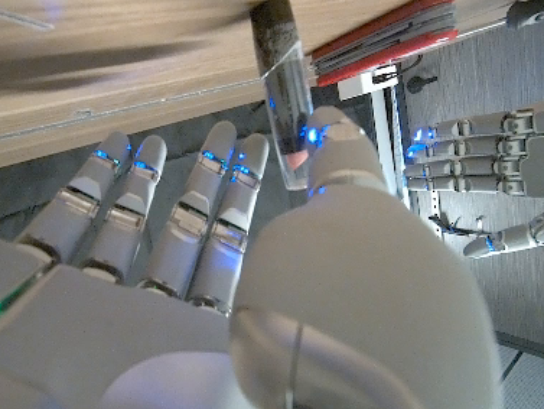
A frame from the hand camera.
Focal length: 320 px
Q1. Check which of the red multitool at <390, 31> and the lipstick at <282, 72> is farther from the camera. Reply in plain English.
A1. The red multitool lies farther out.

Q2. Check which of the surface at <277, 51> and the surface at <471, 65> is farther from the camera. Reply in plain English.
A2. The surface at <471, 65> lies farther out.

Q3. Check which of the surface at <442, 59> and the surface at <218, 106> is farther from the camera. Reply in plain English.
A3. The surface at <442, 59> lies farther out.

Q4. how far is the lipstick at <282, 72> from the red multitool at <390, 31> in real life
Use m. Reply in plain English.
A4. 0.14 m or so.

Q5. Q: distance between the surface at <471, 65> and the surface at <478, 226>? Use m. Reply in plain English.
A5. About 0.78 m, straight-line.

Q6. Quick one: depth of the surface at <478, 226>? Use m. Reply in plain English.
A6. I'd say 2.00 m.

